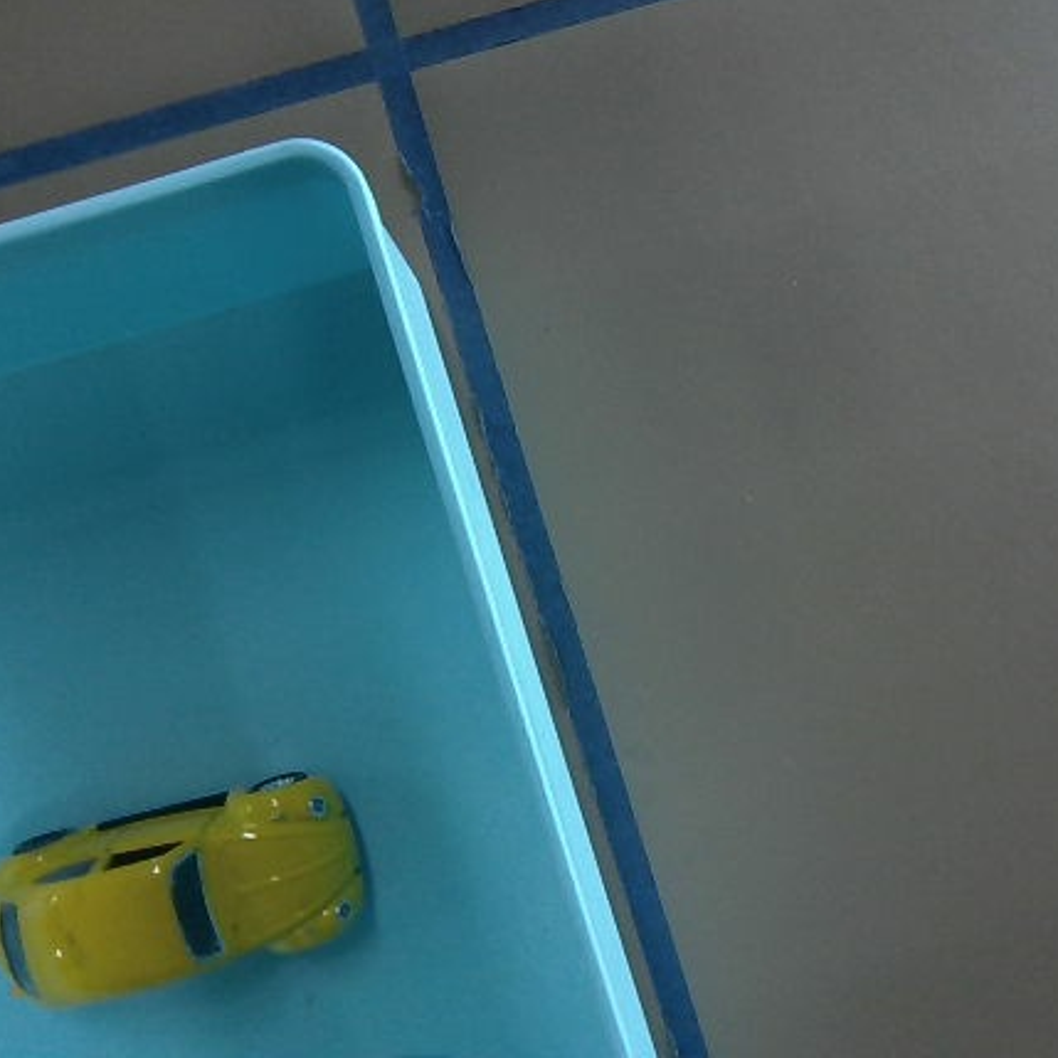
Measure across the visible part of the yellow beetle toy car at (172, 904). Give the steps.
True size ≈ 5.0 cm
Opposite edges: (150, 812), (190, 975)
Size in the image = sqrt((190 - 150)^2 + (975 - 812)^2) = 168 px
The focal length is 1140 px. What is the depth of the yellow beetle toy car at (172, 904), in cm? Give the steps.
Distance from the camera = focal length * true size / size in the image = 1140 * 5.0 / 168 = 33.9 cm
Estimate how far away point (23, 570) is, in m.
0.345
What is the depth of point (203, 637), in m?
0.349
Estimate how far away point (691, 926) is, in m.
0.360
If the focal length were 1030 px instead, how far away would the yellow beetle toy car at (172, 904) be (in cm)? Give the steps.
Distance from the camera = focal length * true size / size in the image = 1030 * 5.0 / 168 = 30.7 cm
